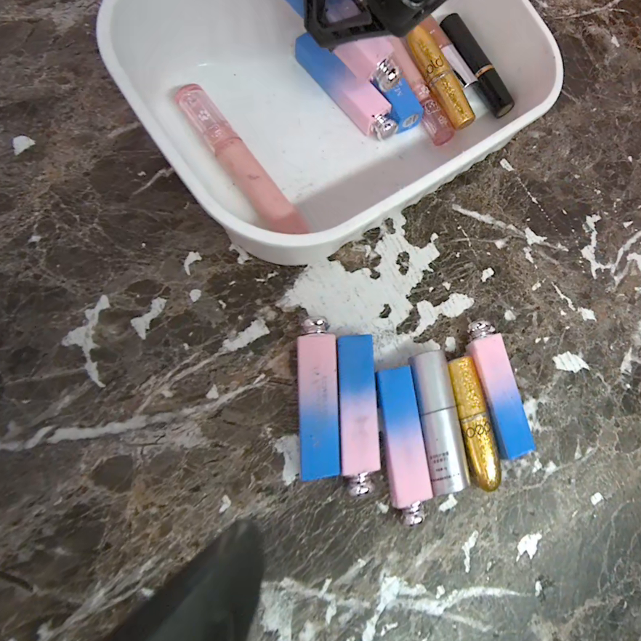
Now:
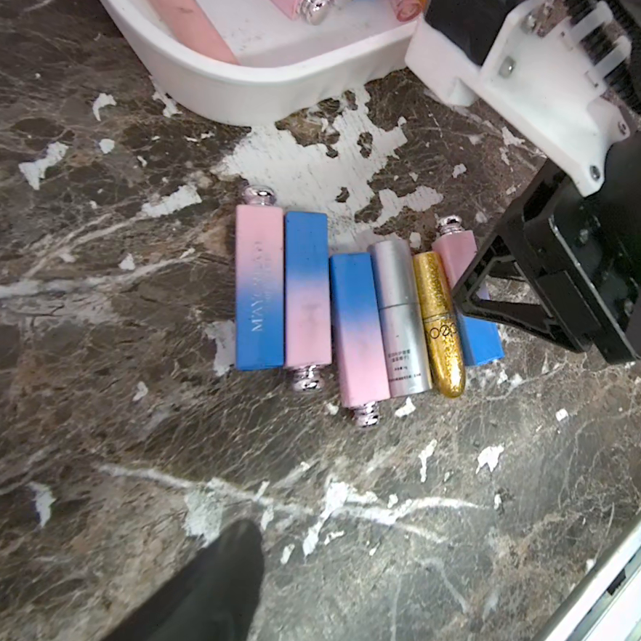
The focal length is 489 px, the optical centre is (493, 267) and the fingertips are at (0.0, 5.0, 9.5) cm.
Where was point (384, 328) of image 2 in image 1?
[425, 433]
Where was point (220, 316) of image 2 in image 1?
[286, 431]
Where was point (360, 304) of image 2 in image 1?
[403, 412]
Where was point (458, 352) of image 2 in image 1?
[493, 448]
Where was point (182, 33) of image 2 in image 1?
[251, 196]
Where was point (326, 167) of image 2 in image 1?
[370, 288]
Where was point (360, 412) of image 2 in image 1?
[407, 511]
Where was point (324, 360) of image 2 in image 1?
[374, 466]
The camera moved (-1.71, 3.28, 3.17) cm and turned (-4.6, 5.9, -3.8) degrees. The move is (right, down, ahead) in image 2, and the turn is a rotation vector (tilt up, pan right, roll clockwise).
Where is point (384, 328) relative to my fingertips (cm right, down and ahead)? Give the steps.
Match in image 1: (425, 433)
Lens distortion: small, but non-square pixels can throw off triangulation
Depth ≈ 24.3 cm
Right of the camera ≈ -5.4 cm
Down from the camera ≈ 2.8 cm
From the fingertips = (right, down, depth) - fingertips = (-5.4, 2.8, 24.3) - (0.0, 5.0, 9.5) = (-5.4, -2.2, 14.8) cm
Between the fingers? no
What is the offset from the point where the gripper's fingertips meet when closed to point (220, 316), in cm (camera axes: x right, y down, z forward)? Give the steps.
Match in image 1: (286, 431)
Lens distortion: small, but non-square pixels can throw off triangulation
Depth ≈ 22.7 cm
Right of the camera ≈ -12.7 cm
Down from the camera ≈ 2.1 cm
From the fingertips = (right, down, depth) - fingertips = (-12.7, 2.1, 22.7) - (0.0, 5.0, 9.5) = (-12.7, -2.9, 13.2) cm
Between the fingers? no
